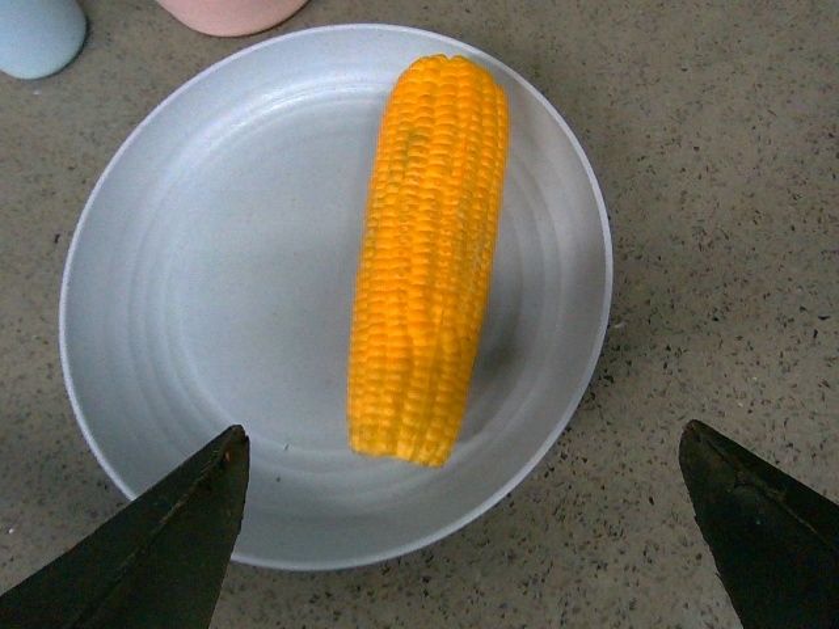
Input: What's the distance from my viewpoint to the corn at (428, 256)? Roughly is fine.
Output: 17 cm
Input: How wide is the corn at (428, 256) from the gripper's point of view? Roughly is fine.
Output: 5 cm
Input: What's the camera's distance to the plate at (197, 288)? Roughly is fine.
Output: 24 cm
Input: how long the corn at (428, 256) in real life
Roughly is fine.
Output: 15 cm
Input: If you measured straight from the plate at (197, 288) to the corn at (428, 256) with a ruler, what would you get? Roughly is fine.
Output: 12 cm
